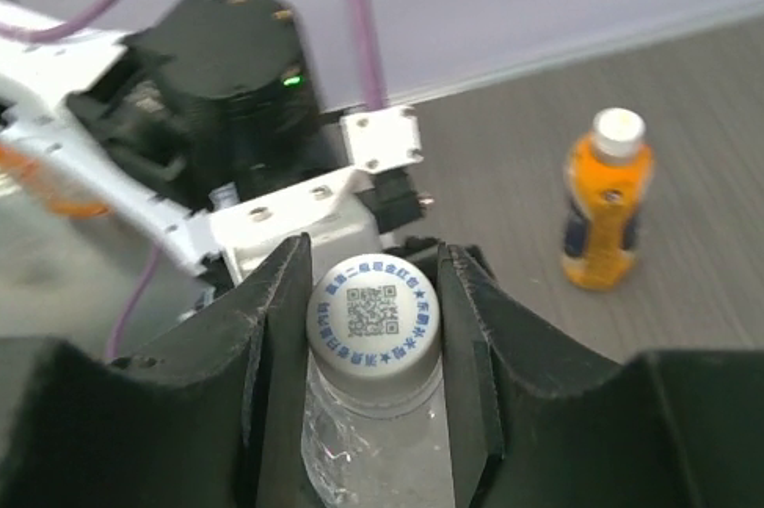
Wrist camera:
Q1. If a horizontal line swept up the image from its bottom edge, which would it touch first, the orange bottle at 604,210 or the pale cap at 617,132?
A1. The orange bottle.

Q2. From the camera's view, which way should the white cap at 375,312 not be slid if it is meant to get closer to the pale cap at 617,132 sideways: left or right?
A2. Left.

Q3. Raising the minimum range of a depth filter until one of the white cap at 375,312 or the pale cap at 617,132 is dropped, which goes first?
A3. The white cap.

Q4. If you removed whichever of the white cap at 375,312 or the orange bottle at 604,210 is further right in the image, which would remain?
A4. The white cap.

